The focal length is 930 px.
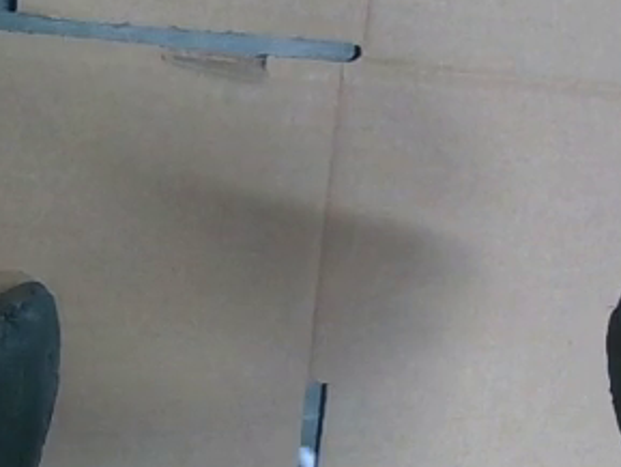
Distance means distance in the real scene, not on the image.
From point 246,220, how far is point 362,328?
0.033 m

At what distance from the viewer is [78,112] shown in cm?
14.5

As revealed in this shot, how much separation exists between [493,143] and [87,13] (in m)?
0.079

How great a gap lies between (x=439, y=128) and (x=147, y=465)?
0.080 meters

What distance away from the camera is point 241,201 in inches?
6.28

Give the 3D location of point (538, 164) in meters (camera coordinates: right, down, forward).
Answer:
(0.045, -0.014, 0.182)

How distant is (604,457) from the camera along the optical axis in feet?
0.683

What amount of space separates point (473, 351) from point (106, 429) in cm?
7.3

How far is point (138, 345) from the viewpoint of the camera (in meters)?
0.158

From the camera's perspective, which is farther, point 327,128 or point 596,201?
point 596,201

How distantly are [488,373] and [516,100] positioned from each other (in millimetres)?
56

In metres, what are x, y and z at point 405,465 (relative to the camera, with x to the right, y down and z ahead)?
(0.019, 0.046, 0.188)

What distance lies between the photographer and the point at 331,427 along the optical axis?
0.586ft

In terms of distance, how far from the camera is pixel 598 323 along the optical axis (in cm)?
19.8

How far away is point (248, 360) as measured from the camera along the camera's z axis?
0.550 ft

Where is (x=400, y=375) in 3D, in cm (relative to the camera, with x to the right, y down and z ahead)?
(1.8, 2.7, 18.2)

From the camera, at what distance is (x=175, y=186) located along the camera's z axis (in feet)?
0.506

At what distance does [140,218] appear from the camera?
6.03 inches

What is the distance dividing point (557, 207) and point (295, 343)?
0.061 meters
